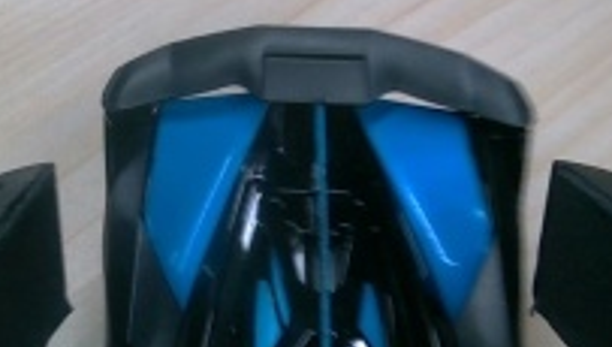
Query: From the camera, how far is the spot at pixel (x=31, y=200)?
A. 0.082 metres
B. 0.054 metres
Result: A.
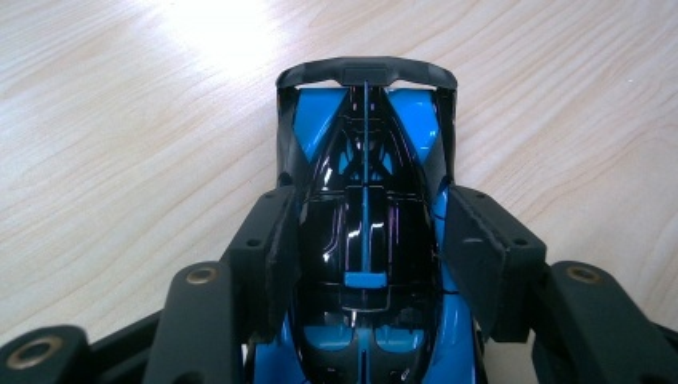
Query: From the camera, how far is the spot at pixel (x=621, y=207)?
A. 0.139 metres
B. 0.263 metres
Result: A.
